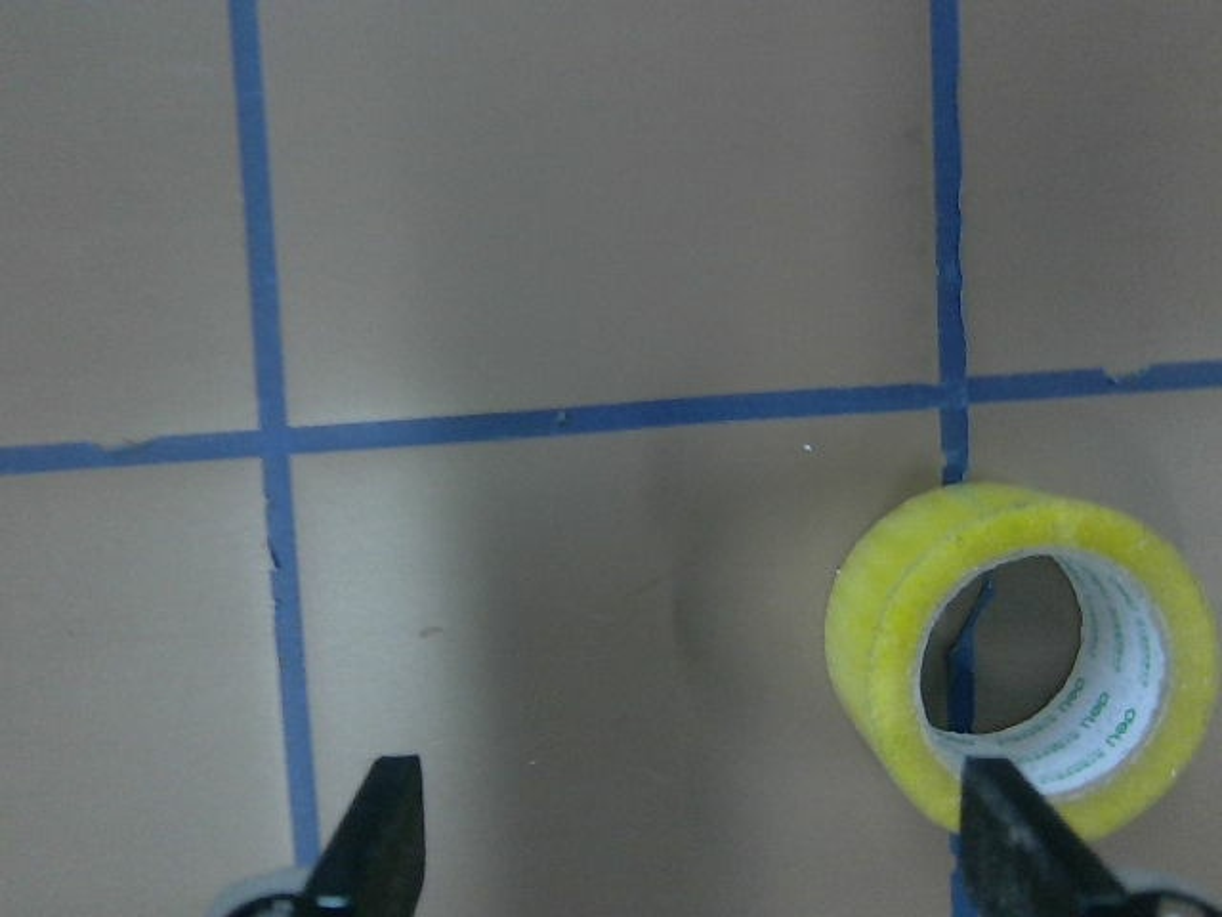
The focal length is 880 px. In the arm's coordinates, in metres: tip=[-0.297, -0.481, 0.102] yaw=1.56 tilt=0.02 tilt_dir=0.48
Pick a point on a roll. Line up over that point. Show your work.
Roll: pixel (1117, 734)
Where the gripper would land: (653, 600)
Gap right in the picture ~ 0.134 m
Gap up in the picture ~ -0.036 m
Picture right, in the arm's axes = (cos(yaw), sin(yaw)) = (cos(1.56), sin(1.56)) = (0.011, 1.000)
Picture up, in the arm's axes = (-sin(yaw), cos(yaw)) = (-1.000, 0.011)
Move = gap right * picture right + gap up * picture up = 0.134 * (0.011, 1.000) + (-0.036) * (-1.000, 0.011) = (0.037, 0.134) m
Target = tip + move = (-0.297, -0.481) + (0.037, 0.134) = (-0.260, -0.347) m
Distance to move = sqrt(0.037**2 + 0.134**2) = 0.139 m
Lined up to begin with (within 0.02 m)? 0.139 >= 0.02, so no
